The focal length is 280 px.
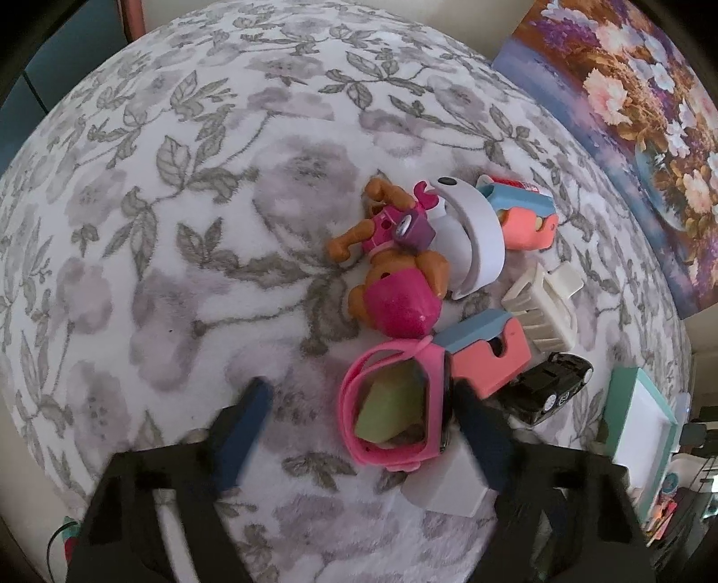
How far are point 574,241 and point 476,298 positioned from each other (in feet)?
0.452

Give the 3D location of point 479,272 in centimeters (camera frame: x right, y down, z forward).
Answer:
(5.6, -1.6, 11.7)

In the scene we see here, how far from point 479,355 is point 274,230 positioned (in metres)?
0.123

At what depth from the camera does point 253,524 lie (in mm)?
105

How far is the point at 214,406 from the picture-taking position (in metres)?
0.115

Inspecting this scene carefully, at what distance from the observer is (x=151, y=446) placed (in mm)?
103

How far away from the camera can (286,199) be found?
0.142 meters

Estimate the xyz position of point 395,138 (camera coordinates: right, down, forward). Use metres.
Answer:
(0.025, -0.113, 0.158)

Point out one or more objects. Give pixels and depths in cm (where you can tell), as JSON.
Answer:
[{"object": "teal-rimmed tray", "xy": [628, 395]}, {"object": "black toy car", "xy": [552, 390], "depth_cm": 11.8}, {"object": "floral fleece blanket", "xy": [157, 224], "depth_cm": 12.5}]

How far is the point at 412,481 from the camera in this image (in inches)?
4.46

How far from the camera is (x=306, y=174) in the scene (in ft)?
0.482

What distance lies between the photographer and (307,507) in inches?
4.46

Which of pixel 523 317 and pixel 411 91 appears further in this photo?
pixel 411 91

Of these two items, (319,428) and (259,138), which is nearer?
(319,428)

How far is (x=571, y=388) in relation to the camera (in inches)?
4.73

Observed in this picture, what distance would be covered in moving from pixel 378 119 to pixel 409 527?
0.268 meters

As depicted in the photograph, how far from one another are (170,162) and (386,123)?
154 mm
